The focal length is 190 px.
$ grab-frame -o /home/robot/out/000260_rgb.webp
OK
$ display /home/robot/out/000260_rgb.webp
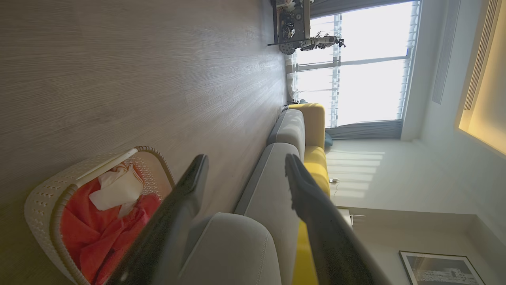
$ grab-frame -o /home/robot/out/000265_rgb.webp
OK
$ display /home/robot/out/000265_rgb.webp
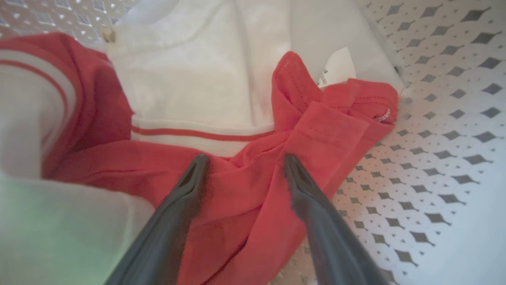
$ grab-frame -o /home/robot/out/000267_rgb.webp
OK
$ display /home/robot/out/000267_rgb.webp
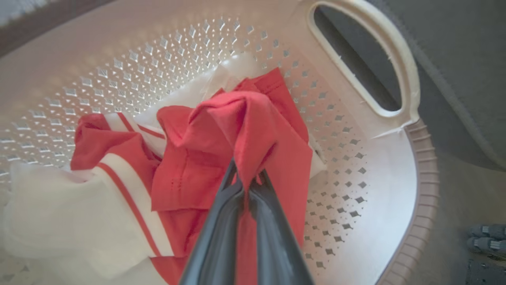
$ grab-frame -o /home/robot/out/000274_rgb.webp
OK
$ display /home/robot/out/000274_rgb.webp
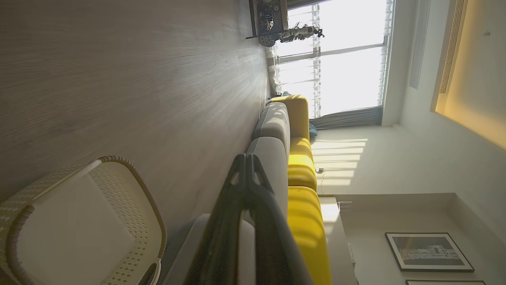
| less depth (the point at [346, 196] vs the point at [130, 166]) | point at [130, 166] |
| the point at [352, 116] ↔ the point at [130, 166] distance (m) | 4.22 |
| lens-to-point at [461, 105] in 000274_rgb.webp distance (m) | 2.61 |
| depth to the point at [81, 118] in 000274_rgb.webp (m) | 0.45 |
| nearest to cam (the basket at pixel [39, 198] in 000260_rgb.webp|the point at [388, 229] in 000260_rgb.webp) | basket at pixel [39, 198] in 000260_rgb.webp |
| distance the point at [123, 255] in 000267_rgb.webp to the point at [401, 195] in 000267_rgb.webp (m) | 0.21 |
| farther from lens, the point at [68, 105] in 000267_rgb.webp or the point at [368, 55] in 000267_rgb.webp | point at [368, 55] in 000267_rgb.webp |
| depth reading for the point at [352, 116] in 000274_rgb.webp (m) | 3.90 |
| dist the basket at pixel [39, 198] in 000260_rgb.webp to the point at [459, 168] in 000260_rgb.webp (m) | 4.26 |
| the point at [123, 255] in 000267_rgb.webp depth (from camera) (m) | 0.15 |
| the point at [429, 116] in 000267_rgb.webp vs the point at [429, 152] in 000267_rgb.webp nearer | point at [429, 152] in 000267_rgb.webp |
